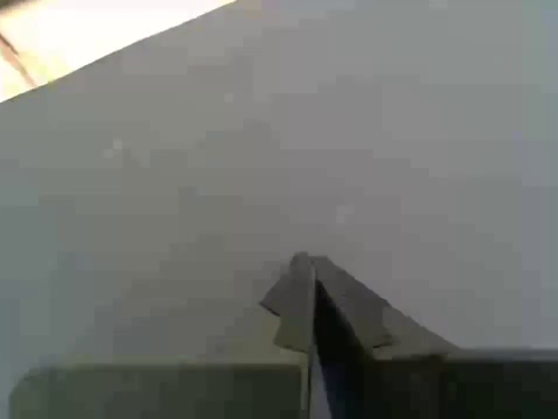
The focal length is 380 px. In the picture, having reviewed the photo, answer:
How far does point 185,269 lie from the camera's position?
11.4 cm

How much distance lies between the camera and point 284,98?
133mm

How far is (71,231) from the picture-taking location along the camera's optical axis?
0.368ft

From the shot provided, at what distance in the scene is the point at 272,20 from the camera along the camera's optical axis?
140 mm

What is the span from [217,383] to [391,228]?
0.333 ft

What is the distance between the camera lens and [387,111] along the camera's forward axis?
0.454 feet

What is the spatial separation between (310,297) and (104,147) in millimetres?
83

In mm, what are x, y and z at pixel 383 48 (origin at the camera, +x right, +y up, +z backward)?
(40, 62, -145)

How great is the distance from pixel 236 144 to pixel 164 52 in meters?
0.041

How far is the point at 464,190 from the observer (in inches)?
5.25

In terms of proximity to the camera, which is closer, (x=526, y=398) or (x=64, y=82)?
(x=526, y=398)

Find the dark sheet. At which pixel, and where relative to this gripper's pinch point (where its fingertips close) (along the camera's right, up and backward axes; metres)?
(199, 151), offset (-0.037, 0.038, -0.015)

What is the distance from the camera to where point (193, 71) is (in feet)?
0.426

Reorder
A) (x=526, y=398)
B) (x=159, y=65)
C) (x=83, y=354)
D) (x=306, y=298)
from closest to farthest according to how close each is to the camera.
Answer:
(x=526, y=398), (x=306, y=298), (x=83, y=354), (x=159, y=65)

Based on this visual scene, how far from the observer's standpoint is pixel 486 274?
126 mm

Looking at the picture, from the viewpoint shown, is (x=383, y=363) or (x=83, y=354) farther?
(x=83, y=354)

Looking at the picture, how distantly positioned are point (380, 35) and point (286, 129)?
57 mm

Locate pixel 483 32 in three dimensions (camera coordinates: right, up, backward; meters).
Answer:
(0.084, 0.073, -0.154)
